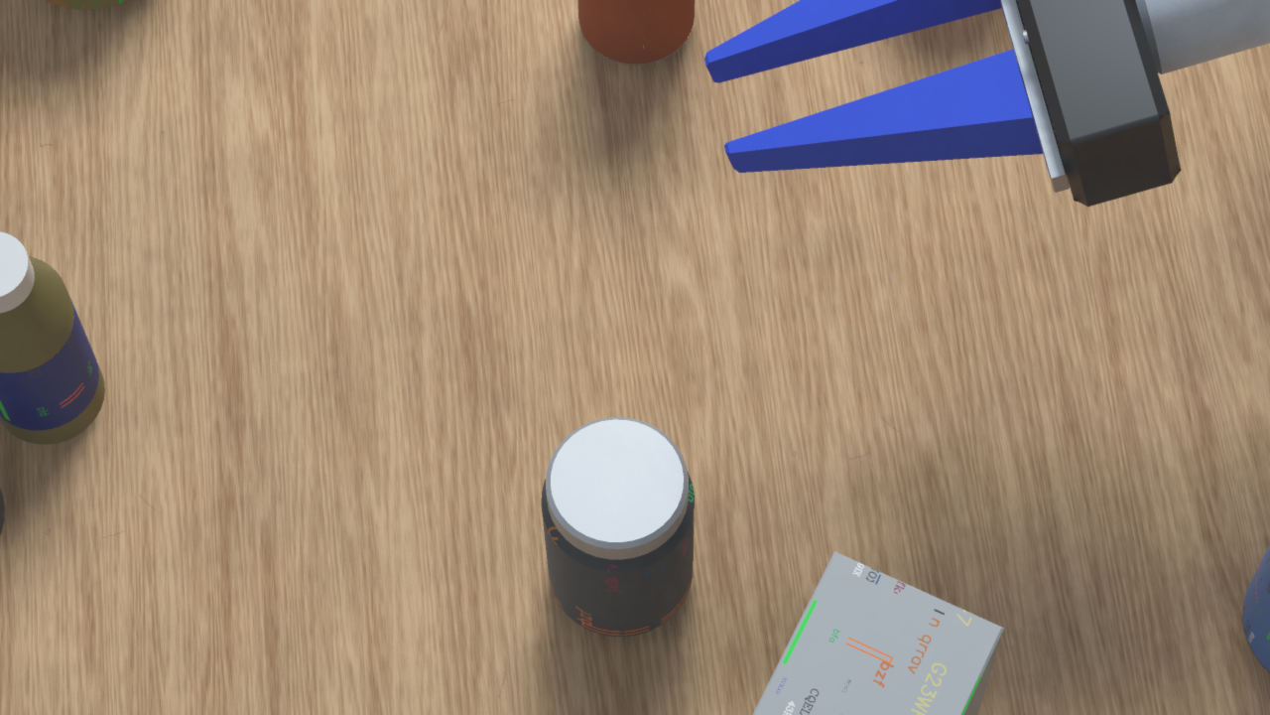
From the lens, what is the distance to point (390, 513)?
122.3cm

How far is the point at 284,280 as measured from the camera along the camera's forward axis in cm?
127.1

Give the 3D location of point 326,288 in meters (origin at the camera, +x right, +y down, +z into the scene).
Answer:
(-0.135, -0.030, 1.269)

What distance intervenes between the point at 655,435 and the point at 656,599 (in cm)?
7.6

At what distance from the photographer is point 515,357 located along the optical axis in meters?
1.253

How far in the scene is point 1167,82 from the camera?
1309 mm

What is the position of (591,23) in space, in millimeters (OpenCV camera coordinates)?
(-19, -150, 1296)

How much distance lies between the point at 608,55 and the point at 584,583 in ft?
0.919

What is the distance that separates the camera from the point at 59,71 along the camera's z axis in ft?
4.324

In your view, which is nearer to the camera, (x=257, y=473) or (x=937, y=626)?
(x=937, y=626)

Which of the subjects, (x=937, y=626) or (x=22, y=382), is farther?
(x=22, y=382)

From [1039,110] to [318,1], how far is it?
16.87 inches

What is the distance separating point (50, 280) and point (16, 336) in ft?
0.089

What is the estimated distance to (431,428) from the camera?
123.9 cm

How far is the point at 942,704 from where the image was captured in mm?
883

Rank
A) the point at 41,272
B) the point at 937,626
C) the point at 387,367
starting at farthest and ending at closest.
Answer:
the point at 387,367, the point at 41,272, the point at 937,626

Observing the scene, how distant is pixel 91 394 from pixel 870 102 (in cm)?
38.3

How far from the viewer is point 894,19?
3.487ft

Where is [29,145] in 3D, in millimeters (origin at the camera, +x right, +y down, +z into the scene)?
(-273, -95, 1302)

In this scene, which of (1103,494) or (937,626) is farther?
(1103,494)

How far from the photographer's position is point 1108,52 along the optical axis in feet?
3.300

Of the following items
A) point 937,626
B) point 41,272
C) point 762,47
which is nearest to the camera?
point 937,626

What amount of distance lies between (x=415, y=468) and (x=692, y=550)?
5.37 inches
